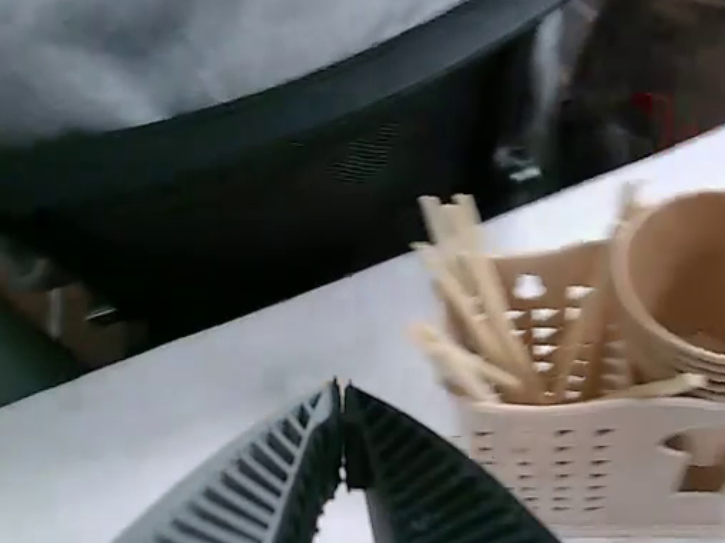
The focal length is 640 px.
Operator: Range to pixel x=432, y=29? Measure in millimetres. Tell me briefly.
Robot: In camera coordinates, pixel x=432, y=29 has a depth of 389 millimetres.
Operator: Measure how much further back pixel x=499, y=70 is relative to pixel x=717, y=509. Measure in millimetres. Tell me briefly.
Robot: The difference in camera distance, pixel x=499, y=70 minus pixel x=717, y=509, is 204 millimetres.
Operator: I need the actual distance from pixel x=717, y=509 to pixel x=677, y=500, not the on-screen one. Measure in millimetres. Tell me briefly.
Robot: The distance of pixel x=717, y=509 from pixel x=677, y=500 is about 23 millimetres.
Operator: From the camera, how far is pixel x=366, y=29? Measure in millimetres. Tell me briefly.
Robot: The z-distance from the camera to pixel x=366, y=29 is 448 millimetres.
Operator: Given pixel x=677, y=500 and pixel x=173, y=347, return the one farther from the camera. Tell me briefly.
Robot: Looking at pixel x=677, y=500 and pixel x=173, y=347, the one further back is pixel x=173, y=347.
